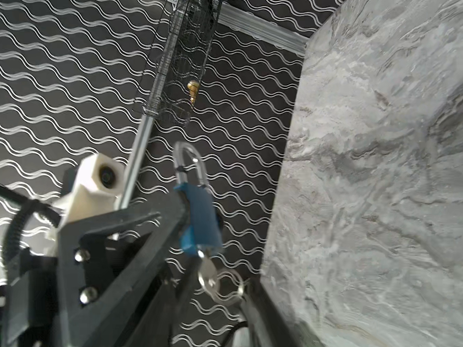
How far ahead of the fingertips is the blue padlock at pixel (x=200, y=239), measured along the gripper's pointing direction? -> About 27 millimeters
